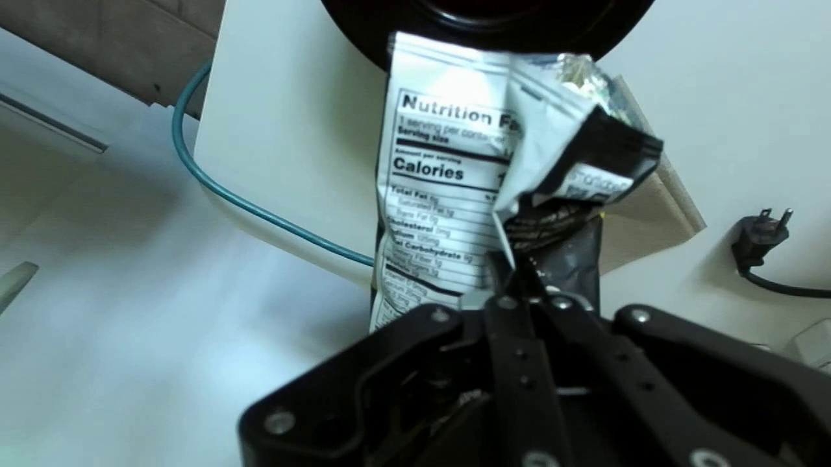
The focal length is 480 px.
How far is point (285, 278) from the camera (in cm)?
111.2
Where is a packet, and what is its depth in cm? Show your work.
Position in the image: (515, 150)
Edge pixels: (376, 180), (601, 206)
Size in the image = sqrt((601 - 376)^2 + (206 - 180)^2) = 226 px
True size ≈ 7.3 cm
Depth = focal length * true size / size in the image = 480 * 7.3 / 226 = 15.5 cm
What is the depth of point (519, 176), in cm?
14.2
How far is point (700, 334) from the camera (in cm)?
11.3
